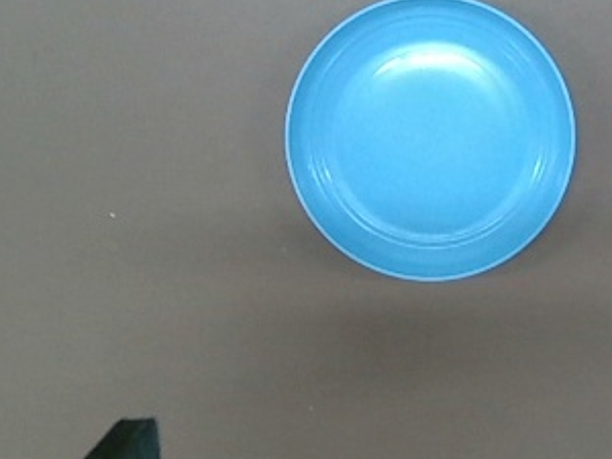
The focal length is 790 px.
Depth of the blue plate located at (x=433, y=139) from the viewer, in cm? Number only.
55
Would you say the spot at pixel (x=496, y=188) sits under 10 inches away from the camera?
no
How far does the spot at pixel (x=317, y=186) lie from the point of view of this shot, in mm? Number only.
558
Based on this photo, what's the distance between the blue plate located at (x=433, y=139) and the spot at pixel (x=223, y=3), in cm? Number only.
18
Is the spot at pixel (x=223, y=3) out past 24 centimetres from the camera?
yes
